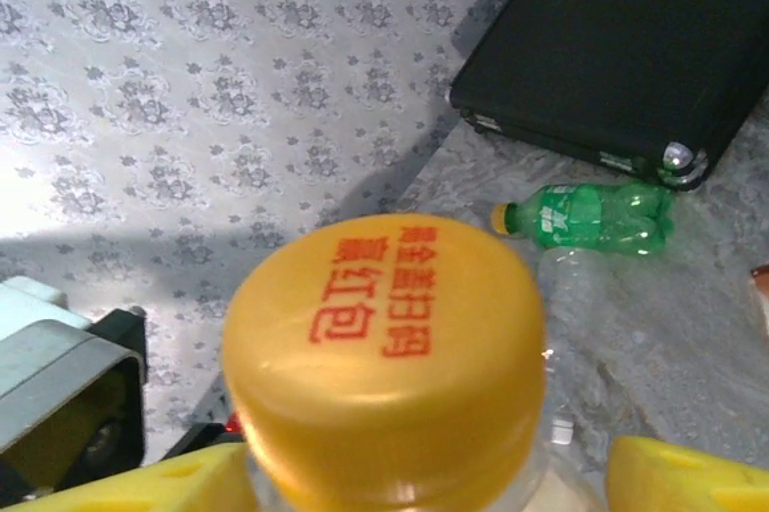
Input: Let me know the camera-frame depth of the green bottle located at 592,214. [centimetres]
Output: 43 centimetres
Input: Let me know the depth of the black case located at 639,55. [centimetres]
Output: 45 centimetres
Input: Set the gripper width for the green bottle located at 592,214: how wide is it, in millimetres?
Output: 54 millimetres
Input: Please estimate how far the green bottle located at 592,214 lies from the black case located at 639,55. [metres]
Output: 0.15 metres
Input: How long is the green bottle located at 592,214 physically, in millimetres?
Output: 158 millimetres
